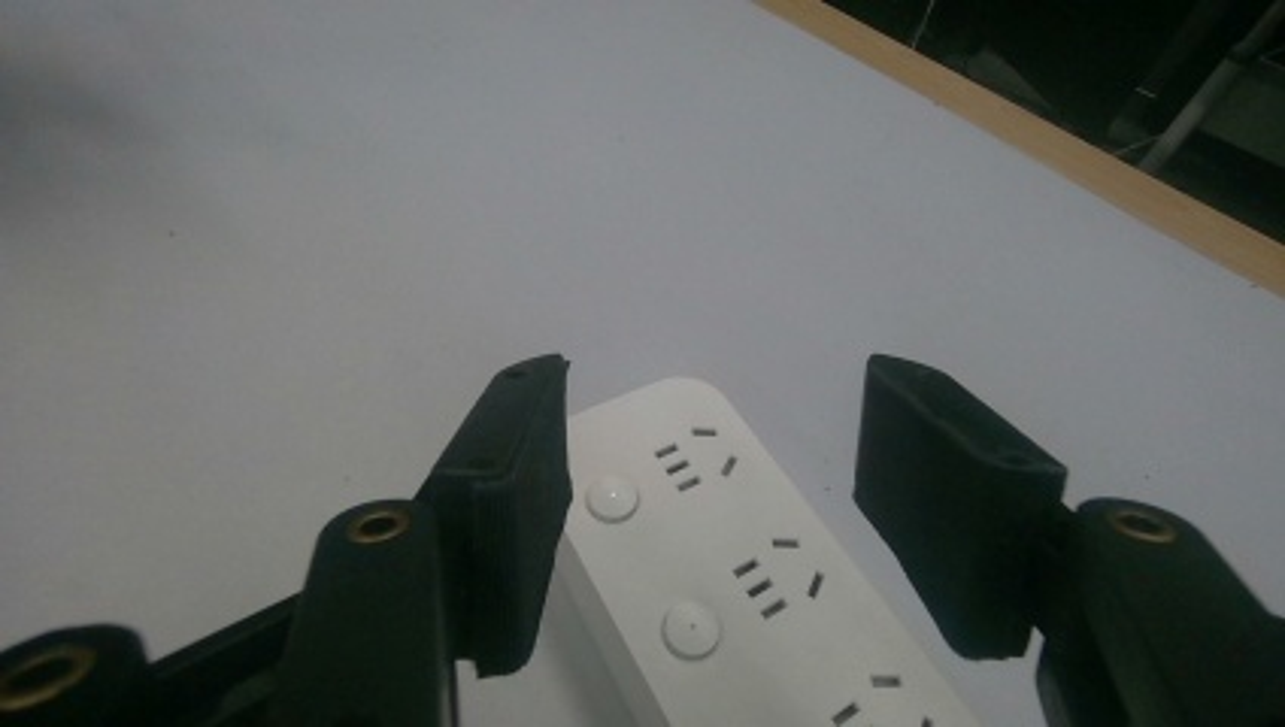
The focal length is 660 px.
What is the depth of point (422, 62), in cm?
39.5
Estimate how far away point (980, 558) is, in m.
0.073
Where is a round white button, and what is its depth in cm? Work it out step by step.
Location: (689, 628)
Endpoints: (665, 631), (719, 631)
Apparent size = 719 - 665 = 54 px
Physical size: about 1.4 cm
Distance = focal length * physical size / apparent size = 660 * 1.4 / 54 = 17.1 cm
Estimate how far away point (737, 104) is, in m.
0.405
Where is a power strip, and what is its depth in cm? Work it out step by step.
Location: (747, 631)
Endpoints: (621, 689), (825, 531)
Apparent size = sqrt((825 - 621)^2 + (689 - 531)^2) = 258 px
Physical size: about 7.1 cm
Distance = focal length * physical size / apparent size = 660 * 7.1 / 258 = 18.2 cm
